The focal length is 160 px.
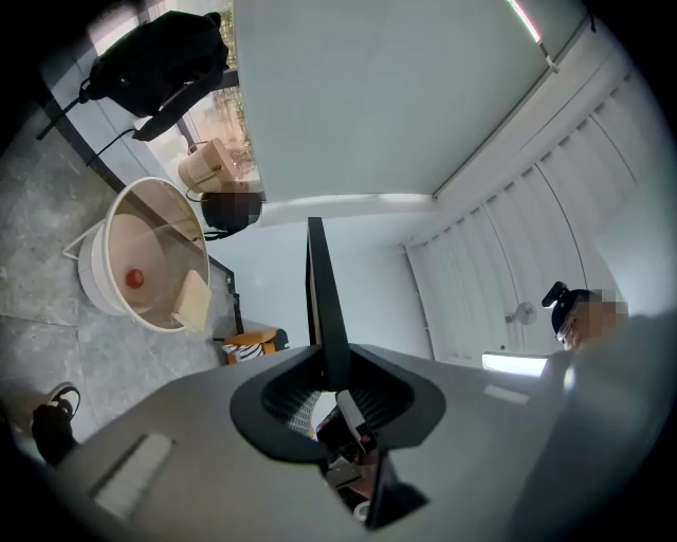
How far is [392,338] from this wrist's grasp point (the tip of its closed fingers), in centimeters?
242.8

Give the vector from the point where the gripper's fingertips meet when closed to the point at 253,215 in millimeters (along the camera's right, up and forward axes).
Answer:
(-550, 402, 812)

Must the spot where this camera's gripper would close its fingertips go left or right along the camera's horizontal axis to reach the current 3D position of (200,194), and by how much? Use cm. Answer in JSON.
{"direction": "left", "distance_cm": 87.4}

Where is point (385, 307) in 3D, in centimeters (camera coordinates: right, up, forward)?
(70.5, -56.0, 227.7)

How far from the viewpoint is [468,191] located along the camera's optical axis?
1.220 m

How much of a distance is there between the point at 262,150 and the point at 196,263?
1.065 meters

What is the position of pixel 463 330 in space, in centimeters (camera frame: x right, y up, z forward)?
(172.4, -83.7, 177.5)

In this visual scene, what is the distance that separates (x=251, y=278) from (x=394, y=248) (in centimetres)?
222.5

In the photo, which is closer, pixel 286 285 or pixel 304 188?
pixel 304 188

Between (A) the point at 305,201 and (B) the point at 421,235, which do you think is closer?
(A) the point at 305,201

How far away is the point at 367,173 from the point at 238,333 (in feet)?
7.559

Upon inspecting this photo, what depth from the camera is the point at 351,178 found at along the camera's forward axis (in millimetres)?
1166

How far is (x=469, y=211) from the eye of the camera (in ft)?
4.838

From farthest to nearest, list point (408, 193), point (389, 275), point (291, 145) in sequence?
point (389, 275) > point (408, 193) > point (291, 145)

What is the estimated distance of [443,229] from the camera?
1.910 meters

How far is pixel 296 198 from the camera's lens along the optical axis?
1.248 metres

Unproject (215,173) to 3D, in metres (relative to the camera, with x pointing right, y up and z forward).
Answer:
(-0.639, 0.505, 0.633)

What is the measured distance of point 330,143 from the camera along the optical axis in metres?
0.820

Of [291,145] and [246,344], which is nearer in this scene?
[291,145]

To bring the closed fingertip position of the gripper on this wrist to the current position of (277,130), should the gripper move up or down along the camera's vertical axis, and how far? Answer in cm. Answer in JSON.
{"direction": "up", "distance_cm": 79.2}

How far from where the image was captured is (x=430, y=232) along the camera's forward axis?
199.5 cm

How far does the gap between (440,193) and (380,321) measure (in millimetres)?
1839

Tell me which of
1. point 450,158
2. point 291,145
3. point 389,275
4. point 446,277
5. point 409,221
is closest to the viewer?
point 291,145

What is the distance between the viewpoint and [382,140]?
33.53 inches

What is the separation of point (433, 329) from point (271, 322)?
240.4 centimetres

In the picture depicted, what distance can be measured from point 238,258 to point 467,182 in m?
2.487

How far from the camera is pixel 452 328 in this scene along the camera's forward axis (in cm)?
197.7
